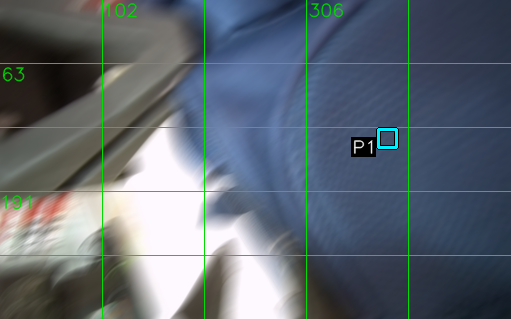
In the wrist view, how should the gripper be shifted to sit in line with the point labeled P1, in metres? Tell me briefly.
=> Approximately 0.04 meters to the right and 0.07 meters up.
